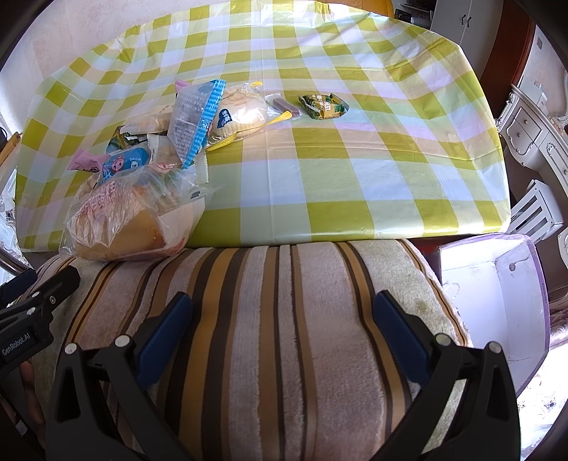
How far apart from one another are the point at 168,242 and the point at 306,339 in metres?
0.10

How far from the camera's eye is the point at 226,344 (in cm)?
8.7

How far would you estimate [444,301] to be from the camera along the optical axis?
0.12m

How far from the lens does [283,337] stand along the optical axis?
0.293 feet

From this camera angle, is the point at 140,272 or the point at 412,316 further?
the point at 140,272

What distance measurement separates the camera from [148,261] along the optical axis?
128 mm

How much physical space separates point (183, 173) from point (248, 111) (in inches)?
4.08

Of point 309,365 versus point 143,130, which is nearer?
point 309,365

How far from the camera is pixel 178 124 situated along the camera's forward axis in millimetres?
161

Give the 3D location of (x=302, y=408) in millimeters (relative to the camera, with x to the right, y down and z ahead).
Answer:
(7, 66, 62)

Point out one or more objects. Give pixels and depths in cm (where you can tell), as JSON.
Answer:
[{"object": "striped cushion", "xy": [284, 336], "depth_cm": 9.0}, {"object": "green packet", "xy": [323, 105], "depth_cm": 23.4}, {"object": "small purple bar", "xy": [284, 106], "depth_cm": 24.5}, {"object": "pale cabinet", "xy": [533, 131]}]

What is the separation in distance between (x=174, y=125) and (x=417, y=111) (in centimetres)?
36.7

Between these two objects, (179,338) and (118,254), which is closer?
(179,338)

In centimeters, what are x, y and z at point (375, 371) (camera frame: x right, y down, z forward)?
(3.9, 5.8, 7.3)

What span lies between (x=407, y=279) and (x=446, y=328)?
43 millimetres

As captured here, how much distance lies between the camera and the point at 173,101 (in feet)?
0.93

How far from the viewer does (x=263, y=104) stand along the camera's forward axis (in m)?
0.21

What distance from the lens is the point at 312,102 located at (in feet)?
0.76
